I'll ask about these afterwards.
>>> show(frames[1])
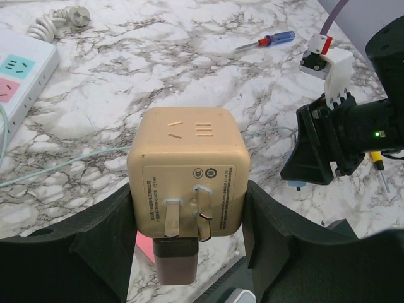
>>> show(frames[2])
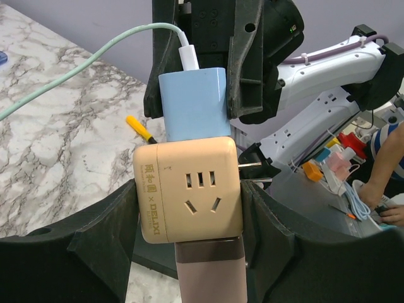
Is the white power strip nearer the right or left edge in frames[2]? right
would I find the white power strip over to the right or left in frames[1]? left
